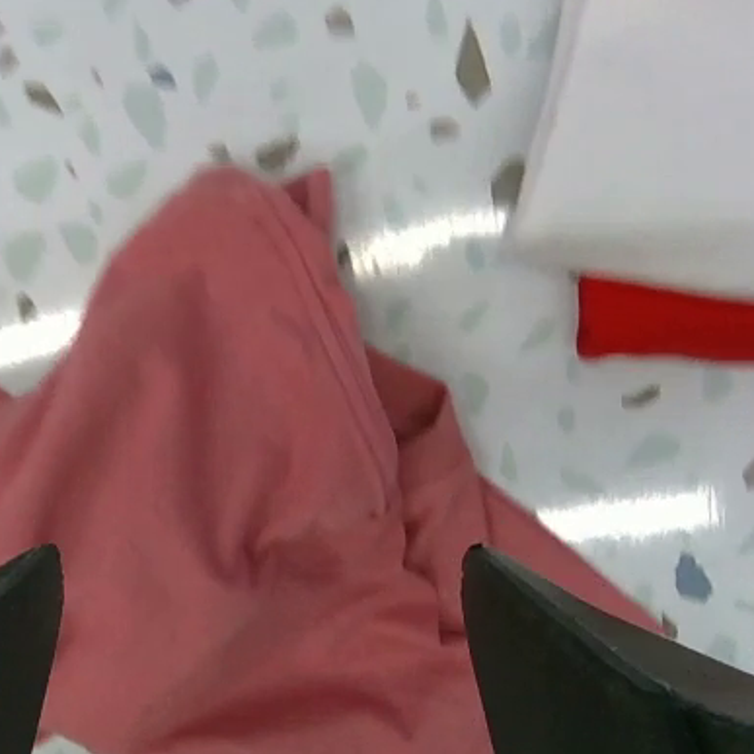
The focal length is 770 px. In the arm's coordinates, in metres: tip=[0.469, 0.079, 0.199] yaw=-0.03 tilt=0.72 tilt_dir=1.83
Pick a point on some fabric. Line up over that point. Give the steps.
Fabric: pixel (262, 499)
Going straight down, the gripper lands at: (356, 451)
Offset right in the picture: about -0.034 m
Offset up in the picture: about -0.020 m
Picture right, in the arm's axes = (cos(yaw), sin(yaw)) = (cos(-0.03), sin(-0.03)) = (1.000, -0.030)
Picture up, in the arm's axes = (-sin(yaw), cos(yaw)) = (0.030, 1.000)
Move = offset right * picture right + offset up * picture up = -0.034 * (1.000, -0.030) + (-0.020) * (0.030, 1.000) = (-0.035, -0.019) m
New position = tip + move = (0.469, 0.079) + (-0.035, -0.019) = (0.434, 0.060) m
Length of the move = sqrt((-0.035)^2 + (-0.019)^2) = 0.040 m
Already lined up (within 0.02 m)? 0.040 >= 0.02, so no
